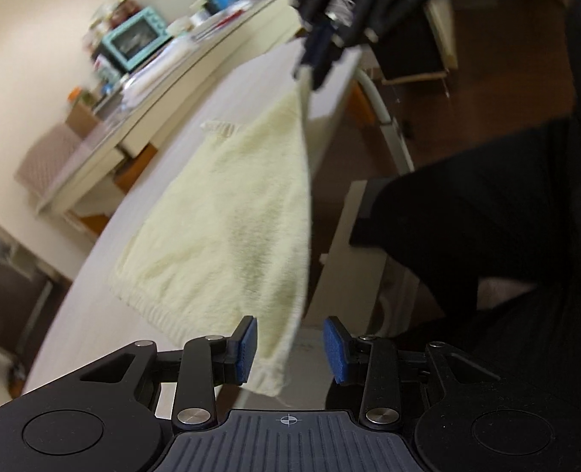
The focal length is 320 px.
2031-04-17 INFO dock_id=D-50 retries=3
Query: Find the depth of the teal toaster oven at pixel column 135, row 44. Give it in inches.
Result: approximately 61.4in
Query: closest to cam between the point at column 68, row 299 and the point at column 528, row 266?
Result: the point at column 528, row 266
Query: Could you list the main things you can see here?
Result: Cloth, white table, black grippers, blue fingertips, background shelf
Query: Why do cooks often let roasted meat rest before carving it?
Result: Resting helps the meat hold on to its juices when it is cut.
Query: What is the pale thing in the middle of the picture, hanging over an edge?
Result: A pale yellow cloth
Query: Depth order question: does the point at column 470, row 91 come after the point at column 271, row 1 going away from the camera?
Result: yep
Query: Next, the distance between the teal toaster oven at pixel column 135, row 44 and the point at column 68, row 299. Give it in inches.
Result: approximately 72.7in
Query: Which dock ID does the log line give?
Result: D-50
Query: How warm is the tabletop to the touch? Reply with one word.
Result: Unknown
